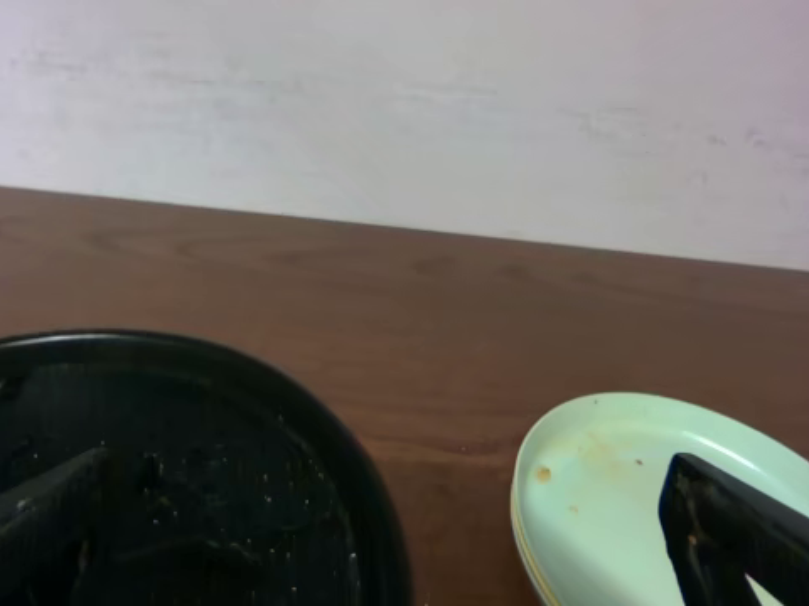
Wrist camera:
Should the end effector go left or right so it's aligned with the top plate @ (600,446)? right
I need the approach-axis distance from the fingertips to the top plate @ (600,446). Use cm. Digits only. 18.6
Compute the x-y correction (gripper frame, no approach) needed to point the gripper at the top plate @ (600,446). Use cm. right by 12.6, down by 14.1
